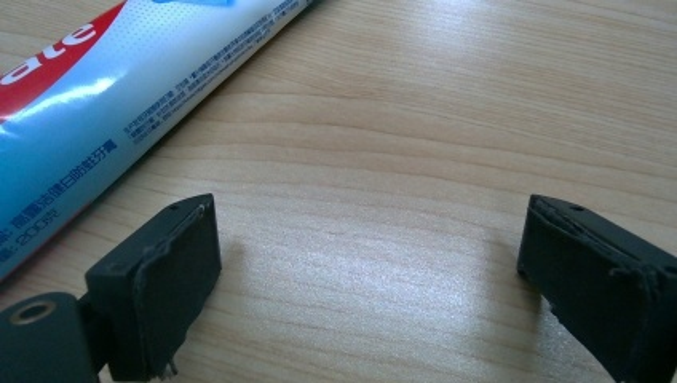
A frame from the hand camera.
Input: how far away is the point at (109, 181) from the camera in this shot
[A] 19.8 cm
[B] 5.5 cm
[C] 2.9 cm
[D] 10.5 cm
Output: D
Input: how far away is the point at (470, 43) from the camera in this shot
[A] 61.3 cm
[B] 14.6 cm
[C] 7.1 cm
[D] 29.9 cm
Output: B
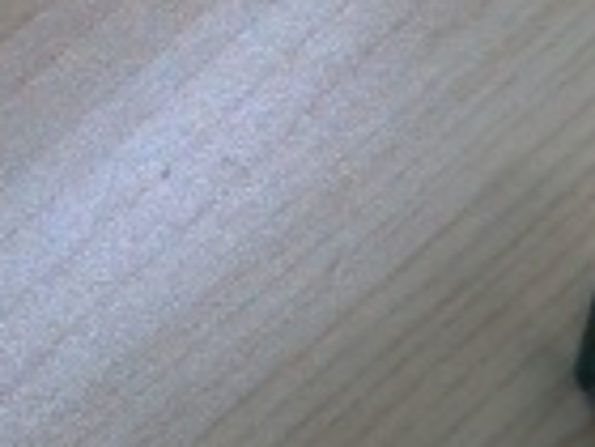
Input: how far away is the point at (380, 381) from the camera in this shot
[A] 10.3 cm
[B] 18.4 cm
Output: A
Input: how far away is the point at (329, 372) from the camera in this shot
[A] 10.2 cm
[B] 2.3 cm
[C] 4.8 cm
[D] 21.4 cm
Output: A
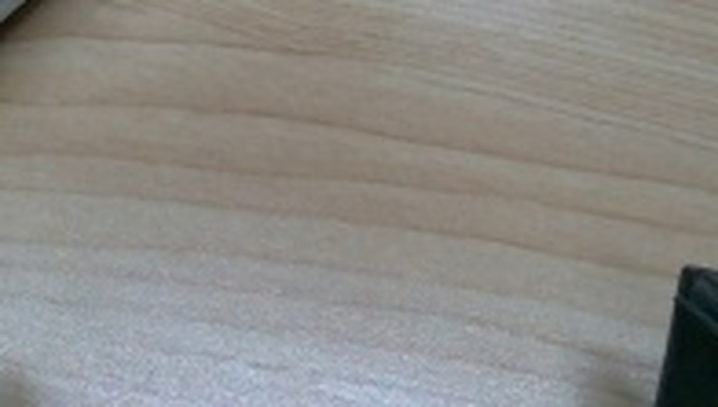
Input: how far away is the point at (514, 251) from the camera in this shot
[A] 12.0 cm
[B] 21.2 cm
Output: A
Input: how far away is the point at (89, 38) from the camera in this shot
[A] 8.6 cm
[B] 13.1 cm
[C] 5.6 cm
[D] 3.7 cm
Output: B
